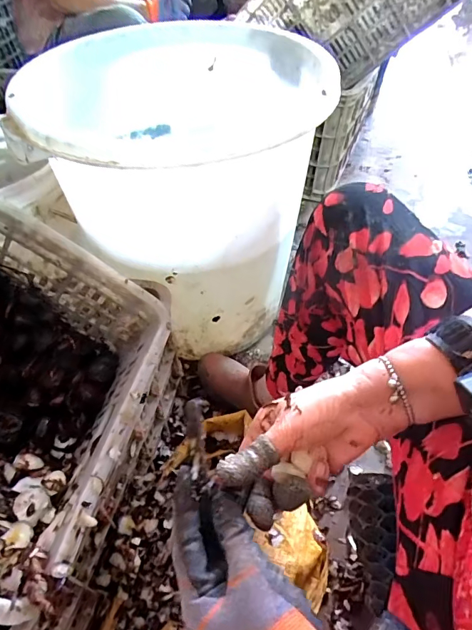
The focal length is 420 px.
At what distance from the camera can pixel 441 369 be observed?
0.306m

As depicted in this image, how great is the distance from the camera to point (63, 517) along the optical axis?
0.389m

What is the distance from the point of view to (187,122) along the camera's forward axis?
88.2 cm

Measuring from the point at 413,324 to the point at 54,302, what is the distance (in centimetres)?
46.3

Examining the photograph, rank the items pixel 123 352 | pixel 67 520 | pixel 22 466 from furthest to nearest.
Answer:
pixel 123 352 → pixel 22 466 → pixel 67 520

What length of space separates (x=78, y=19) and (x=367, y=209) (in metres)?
1.030

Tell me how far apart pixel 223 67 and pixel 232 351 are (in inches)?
21.59

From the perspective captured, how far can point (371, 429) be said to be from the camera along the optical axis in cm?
31.5

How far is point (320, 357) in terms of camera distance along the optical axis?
0.582 meters

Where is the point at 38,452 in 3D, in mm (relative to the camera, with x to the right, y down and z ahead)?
(-245, 172, 510)

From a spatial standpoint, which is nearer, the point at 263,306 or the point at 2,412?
the point at 2,412

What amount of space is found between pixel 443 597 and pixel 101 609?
0.426 metres

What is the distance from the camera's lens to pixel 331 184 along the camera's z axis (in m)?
1.235

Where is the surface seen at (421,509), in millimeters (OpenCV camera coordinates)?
(142, 150, 318)

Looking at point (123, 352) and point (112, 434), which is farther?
point (123, 352)

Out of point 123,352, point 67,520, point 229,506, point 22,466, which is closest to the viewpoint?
point 229,506

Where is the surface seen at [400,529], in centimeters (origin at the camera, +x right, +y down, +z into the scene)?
(12.8, 16.7, 32.1)

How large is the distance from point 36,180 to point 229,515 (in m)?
0.634

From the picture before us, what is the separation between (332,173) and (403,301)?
0.898 meters

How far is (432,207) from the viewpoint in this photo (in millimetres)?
1259

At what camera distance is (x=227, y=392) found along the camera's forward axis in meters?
0.754

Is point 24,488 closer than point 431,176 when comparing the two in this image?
Yes

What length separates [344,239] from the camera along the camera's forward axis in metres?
0.457
